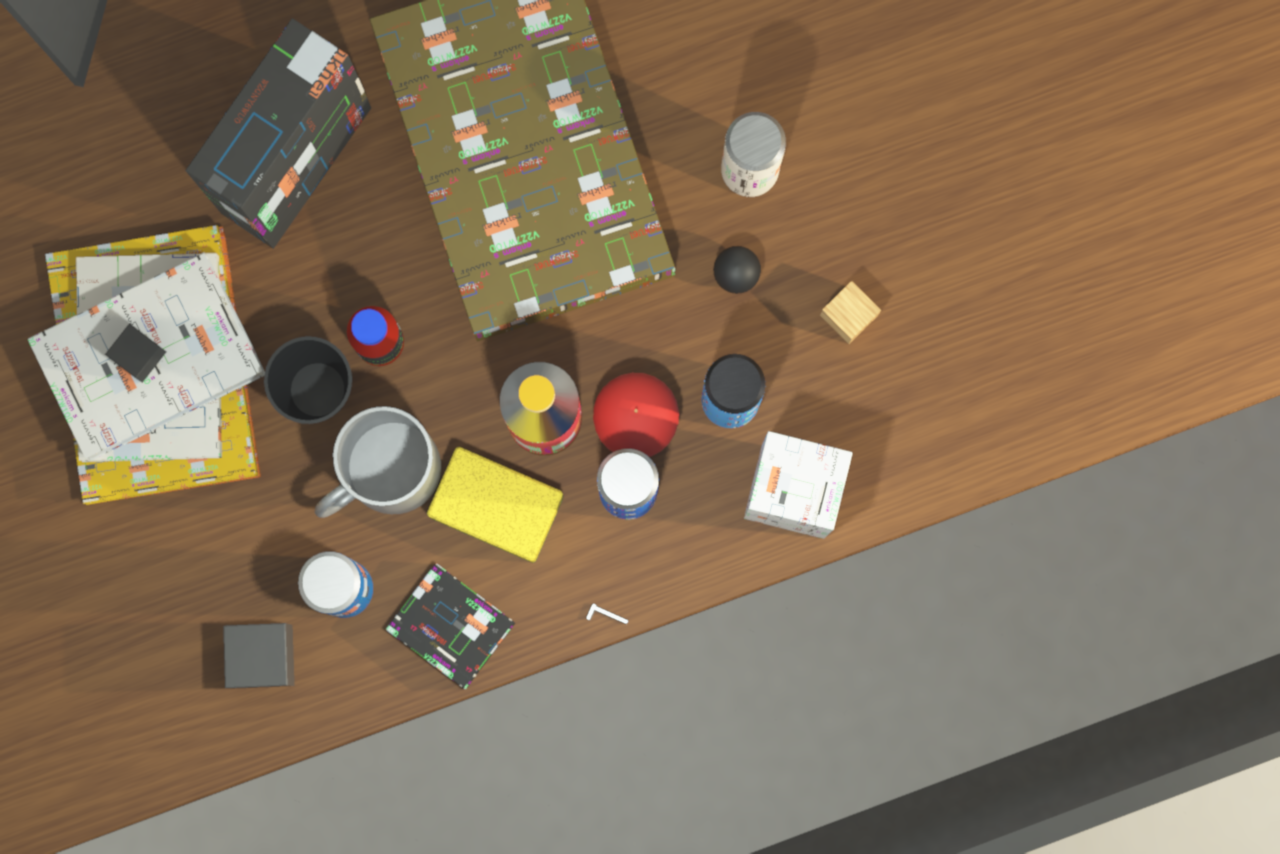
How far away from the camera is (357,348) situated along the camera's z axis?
258.1 cm

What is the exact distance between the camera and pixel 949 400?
8.712 ft

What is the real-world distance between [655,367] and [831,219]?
213 millimetres

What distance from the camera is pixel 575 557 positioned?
8.665ft

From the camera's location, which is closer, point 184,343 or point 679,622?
point 184,343

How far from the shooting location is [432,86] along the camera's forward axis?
263.0 cm

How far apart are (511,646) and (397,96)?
50.9 cm

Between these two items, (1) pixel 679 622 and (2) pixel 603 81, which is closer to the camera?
(2) pixel 603 81

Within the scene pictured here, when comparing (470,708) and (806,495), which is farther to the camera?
(470,708)

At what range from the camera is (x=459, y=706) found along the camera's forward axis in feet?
11.51

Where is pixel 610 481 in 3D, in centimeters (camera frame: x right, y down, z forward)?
(-2.6, 4.7, 251.4)

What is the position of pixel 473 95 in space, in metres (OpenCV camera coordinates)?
(-0.151, -0.300, 2.629)

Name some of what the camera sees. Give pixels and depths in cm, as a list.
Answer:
- hex key [605, 613]: 263.2 cm
- can [335, 585]: 250.5 cm

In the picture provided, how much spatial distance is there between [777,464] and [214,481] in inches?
20.31

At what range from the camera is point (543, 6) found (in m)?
2.64

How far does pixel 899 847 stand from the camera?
272.7 cm

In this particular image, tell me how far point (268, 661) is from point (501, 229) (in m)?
0.44

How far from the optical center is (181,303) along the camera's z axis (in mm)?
2598
